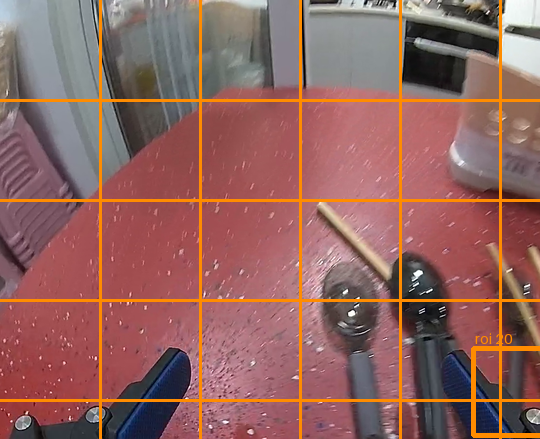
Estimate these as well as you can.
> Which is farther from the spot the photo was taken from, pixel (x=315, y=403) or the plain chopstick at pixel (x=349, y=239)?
The plain chopstick at pixel (x=349, y=239) is deeper.
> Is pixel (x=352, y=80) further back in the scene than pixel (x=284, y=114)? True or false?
true
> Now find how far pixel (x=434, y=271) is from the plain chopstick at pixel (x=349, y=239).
My estimate is 6.5cm.
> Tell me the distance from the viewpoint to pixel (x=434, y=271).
The camera is 16.2cm from pixel (x=434, y=271).
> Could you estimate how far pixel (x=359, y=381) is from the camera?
That's 12.4cm.
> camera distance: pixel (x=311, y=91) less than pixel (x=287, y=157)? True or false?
false
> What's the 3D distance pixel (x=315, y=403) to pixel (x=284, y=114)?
Estimated: 40.8cm.
